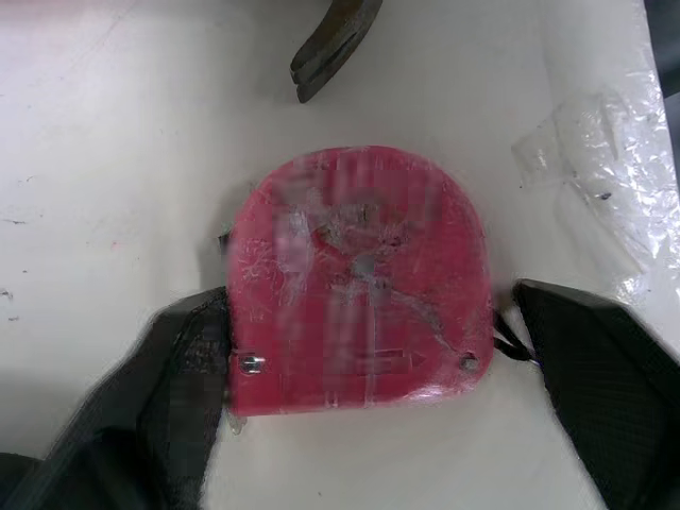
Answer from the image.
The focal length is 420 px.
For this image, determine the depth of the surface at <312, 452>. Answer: roughly 9.7 cm
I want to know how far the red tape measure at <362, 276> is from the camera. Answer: roughly 8.8 cm
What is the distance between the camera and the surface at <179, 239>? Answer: roughly 9.9 cm
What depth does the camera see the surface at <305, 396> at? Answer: roughly 8.5 cm
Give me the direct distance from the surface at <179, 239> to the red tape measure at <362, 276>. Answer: roughly 4.5 cm
